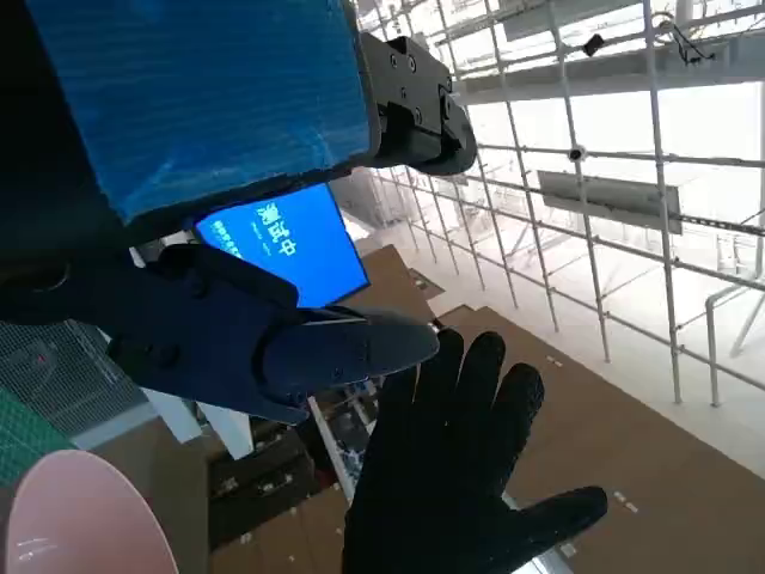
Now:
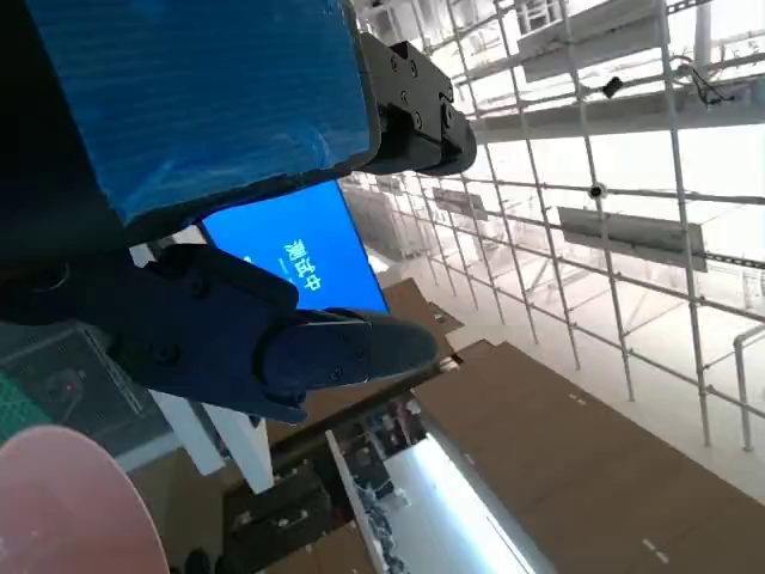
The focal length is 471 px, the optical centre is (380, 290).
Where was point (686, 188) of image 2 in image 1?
[664, 150]
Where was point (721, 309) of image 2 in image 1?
[694, 270]
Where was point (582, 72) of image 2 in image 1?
[564, 30]
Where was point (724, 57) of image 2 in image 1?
[706, 14]
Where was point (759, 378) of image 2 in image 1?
[729, 337]
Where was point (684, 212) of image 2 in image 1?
[661, 174]
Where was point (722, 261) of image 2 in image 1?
[697, 223]
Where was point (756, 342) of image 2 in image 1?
[726, 302]
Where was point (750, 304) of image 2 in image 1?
[722, 265]
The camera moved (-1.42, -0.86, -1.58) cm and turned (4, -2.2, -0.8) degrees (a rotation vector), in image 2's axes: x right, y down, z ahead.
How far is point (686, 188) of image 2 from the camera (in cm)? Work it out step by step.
Match in image 1: (664, 150)
Lens distortion: small
With the camera's turn undone = (664, 150) rotated by (-4, 2.2, 0.8) degrees = (686, 186)
Parallax in y = 186 - 188 = -2 px, too small to triangulate
Depth ~ 260.3 cm
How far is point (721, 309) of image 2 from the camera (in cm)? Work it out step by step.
Match in image 1: (694, 270)
Lens distortion: small
With the camera's turn undone = (694, 270) rotated by (-4, 2.2, 0.8) degrees = (721, 307)
Parallax in y = 307 - 309 = -2 px, too small to triangulate
Depth ~ 270.2 cm
